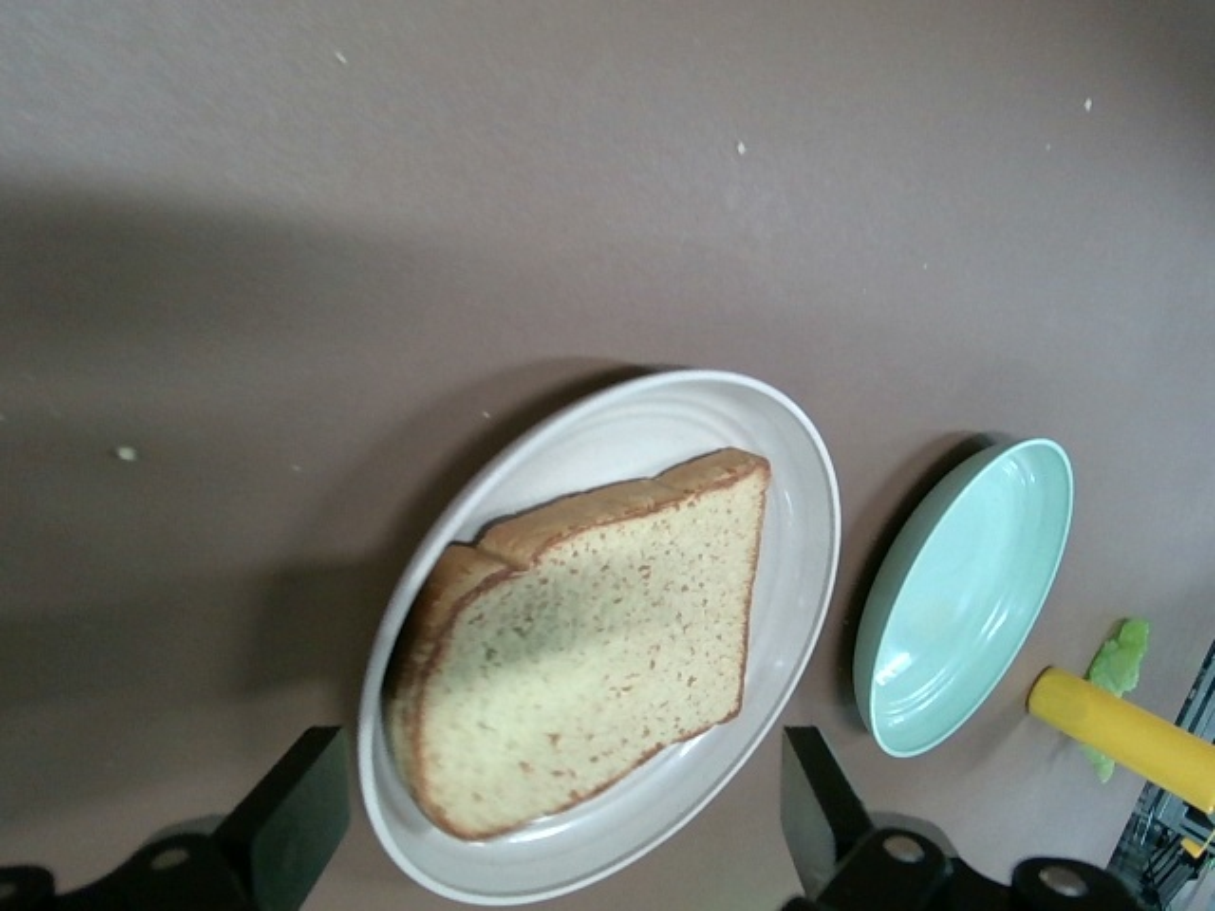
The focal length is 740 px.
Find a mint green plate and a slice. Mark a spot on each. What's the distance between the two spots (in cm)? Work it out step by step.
Mint green plate: pixel (969, 570), depth ≈ 44.3 cm
Slice: pixel (572, 646), depth ≈ 23.0 cm
Difference in the image plane ≈ 22.8 cm
Depth difference = 44.3 - 23.0 = 21.3 cm
Distance = √(difference in the image plane² + depth difference²) = √(22.8² + 21.3²) = 31.2 cm
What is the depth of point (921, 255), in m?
0.32
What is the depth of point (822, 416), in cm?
31.1
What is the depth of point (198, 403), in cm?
16.7
